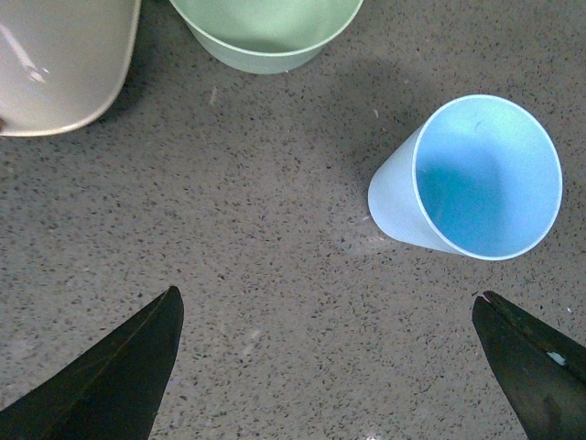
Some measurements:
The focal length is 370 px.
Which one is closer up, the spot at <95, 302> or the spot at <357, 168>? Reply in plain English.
Going with the spot at <95, 302>.
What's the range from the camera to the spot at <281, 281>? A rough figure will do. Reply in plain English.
Close to 23 cm.
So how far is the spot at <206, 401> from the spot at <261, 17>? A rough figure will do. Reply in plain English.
Roughly 24 cm in a straight line.
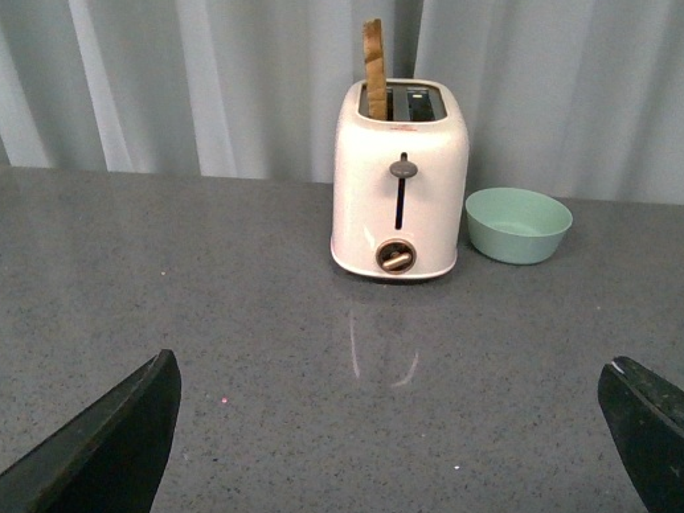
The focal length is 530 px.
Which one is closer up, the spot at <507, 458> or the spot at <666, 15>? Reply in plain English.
Going with the spot at <507, 458>.
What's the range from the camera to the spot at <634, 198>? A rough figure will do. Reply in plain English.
Close to 75 cm.
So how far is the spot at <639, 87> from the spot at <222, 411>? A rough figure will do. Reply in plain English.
Roughly 63 cm in a straight line.
